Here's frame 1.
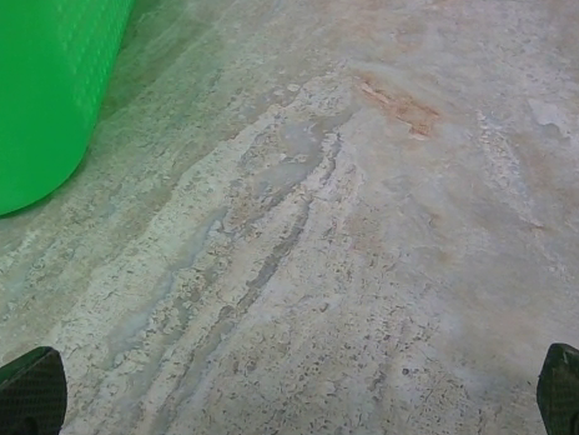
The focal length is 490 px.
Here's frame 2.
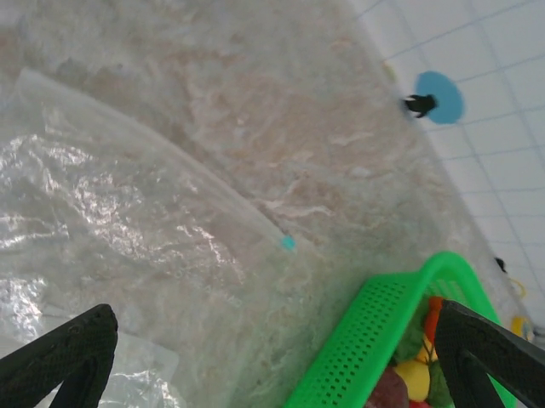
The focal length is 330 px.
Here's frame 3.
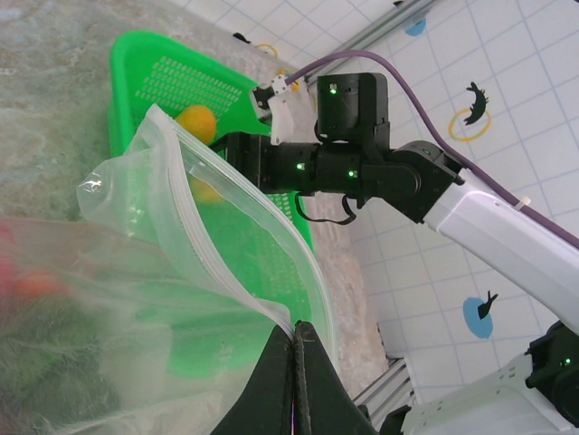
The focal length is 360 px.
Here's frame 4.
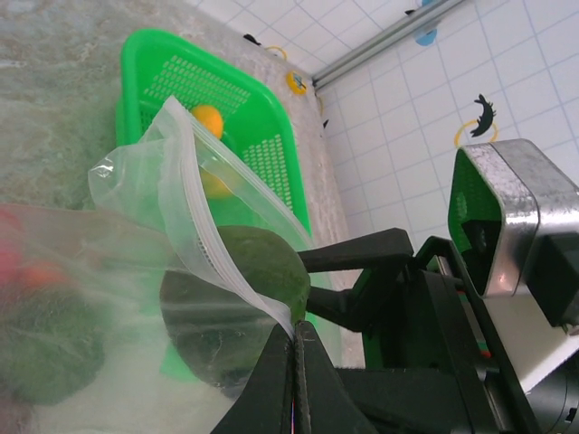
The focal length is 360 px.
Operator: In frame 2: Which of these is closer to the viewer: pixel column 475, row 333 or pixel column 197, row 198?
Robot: pixel column 475, row 333
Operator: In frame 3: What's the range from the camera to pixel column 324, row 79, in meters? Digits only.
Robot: 0.356
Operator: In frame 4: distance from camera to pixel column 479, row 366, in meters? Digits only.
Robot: 0.122
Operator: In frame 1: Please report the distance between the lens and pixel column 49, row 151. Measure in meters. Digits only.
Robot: 0.178
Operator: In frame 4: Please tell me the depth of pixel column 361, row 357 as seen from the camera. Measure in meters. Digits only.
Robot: 0.697
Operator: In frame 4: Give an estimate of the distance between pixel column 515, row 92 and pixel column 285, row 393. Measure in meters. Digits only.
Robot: 0.802
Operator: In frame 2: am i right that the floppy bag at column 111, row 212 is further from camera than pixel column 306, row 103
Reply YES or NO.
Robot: NO
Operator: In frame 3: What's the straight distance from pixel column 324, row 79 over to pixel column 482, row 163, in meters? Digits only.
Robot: 0.496
